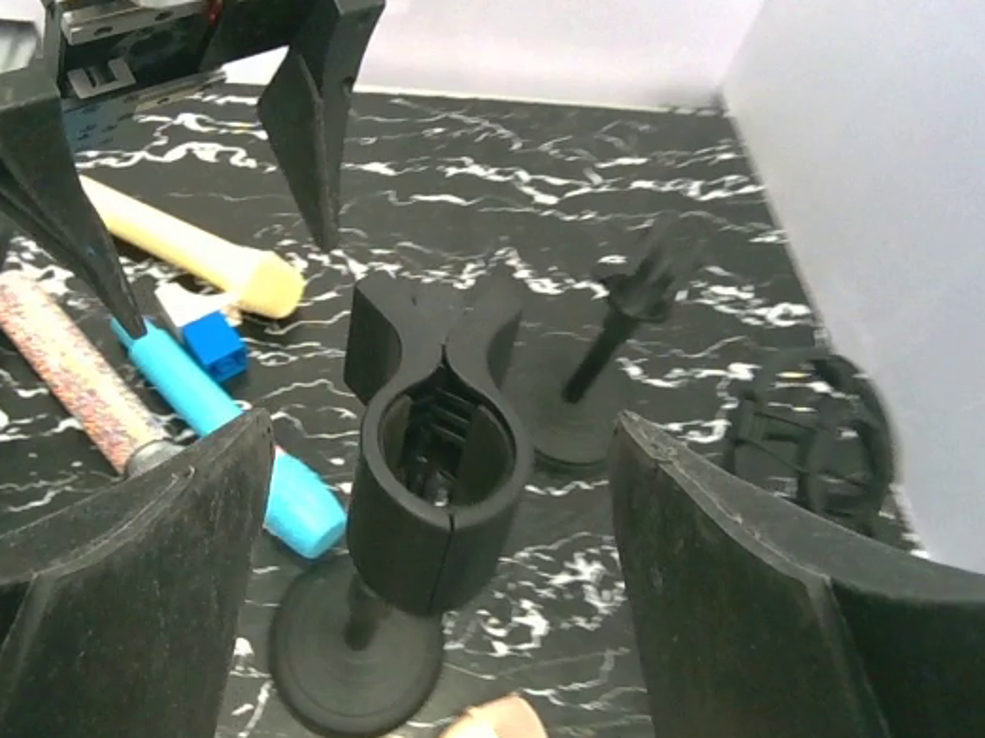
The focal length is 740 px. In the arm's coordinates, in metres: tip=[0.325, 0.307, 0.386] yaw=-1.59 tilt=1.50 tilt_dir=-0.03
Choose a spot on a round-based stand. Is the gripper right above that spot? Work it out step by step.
Round-based stand: at (353, 691)
Where the gripper would land: (417, 486)
Error right in the picture ≈ 0.011 m, after correcting for the viewing angle (in raw pixels, the point is left of the landing spot)
Error up in the picture ≈ 0.016 m, after correcting for the viewing angle (in raw pixels, the point is below the landing spot)
Picture right, in the arm's axes = (cos(yaw), sin(yaw)) = (cos(-1.59), sin(-1.59)) = (-0.019, -1.000)
Picture up, in the arm's axes = (-sin(yaw), cos(yaw)) = (1.000, -0.019)
Move = error right × picture right + error up × picture up = 0.011 × (-0.019, -1.000) + 0.016 × (1.000, -0.019) = (0.016, -0.011) m
Target = tip + move = (0.325, 0.307) + (0.016, -0.011) = (0.341, 0.296) m
Length of the move = √(0.016² + (-0.011)²) = 0.019 m
Lined up (within 0.02 m)? 0.019 < 0.02, so yes
